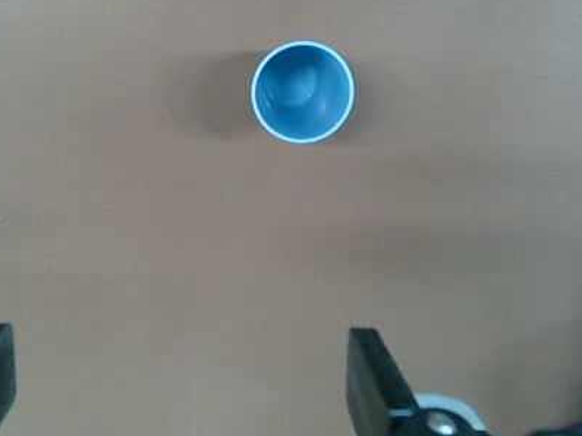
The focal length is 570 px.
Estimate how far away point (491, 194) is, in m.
0.56
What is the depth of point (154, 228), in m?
0.57
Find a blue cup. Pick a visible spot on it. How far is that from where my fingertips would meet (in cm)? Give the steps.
Where the fingertips would meet: at (186, 341), depth ≈ 16.4 cm
Blue cup: at (302, 84), depth ≈ 53.4 cm
Ahead = object depth − fingertip depth = 53.4 − 16.4 = 37.0 cm
Right of the fingertips ≈ 8.5 cm
Down from the fingertips ≈ -10.7 cm
Straight-line distance = √(ahead² + right² + down²) = √(37.0² + 8.5² + (-10.7)²) = 39.4 cm
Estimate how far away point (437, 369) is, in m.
0.59
